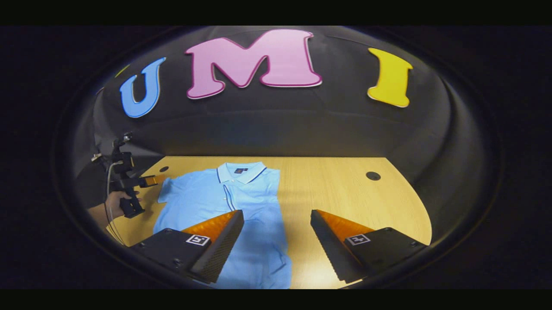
est. distance the spot at pixel (268, 84) to the shirt at (224, 203)	38.2 cm.
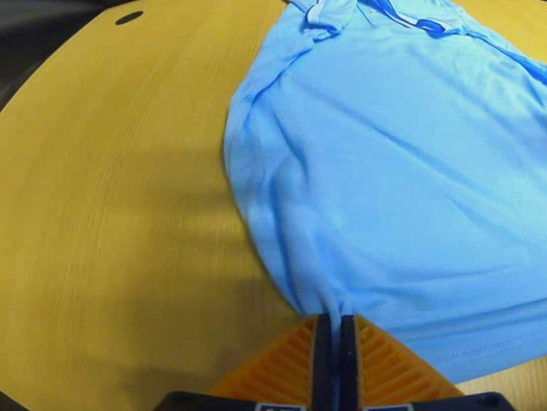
est. distance the shirt at (420, 176) to the spot at pixel (365, 195)	4.0 cm.
